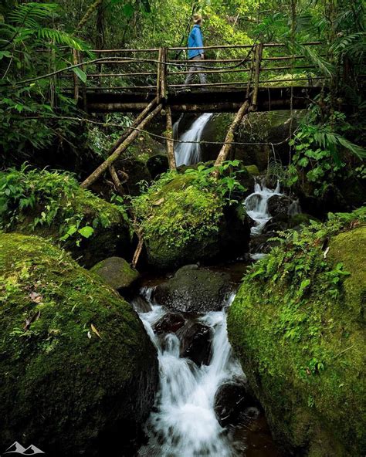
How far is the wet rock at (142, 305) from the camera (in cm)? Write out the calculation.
Edge pixels: (136, 296), (146, 312)
Physical size ≈ 29.3 cm
Apparent size = √((146 − 136)² + (312 − 296)²) = 19 px
Focal length ≈ 340 px
Distance = focal length × physical size / apparent size = 340 × 29.3 / 19 = 524.3 cm
